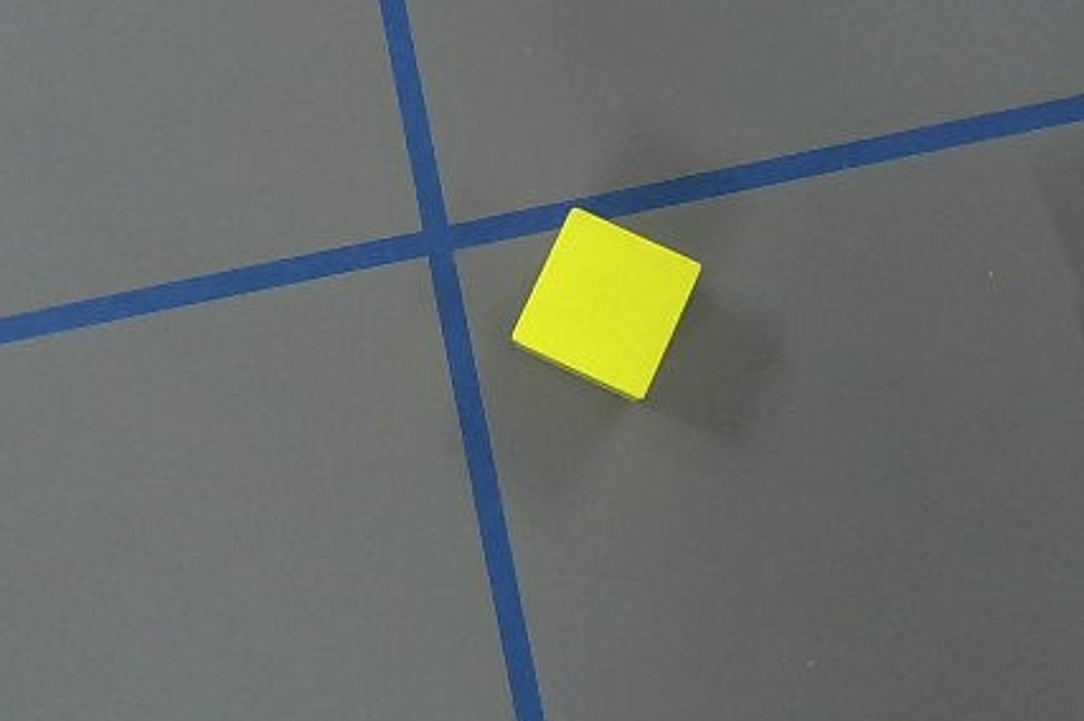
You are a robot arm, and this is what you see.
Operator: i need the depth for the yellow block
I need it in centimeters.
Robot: Approximately 39.5 centimetres
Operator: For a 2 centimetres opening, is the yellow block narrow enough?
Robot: No
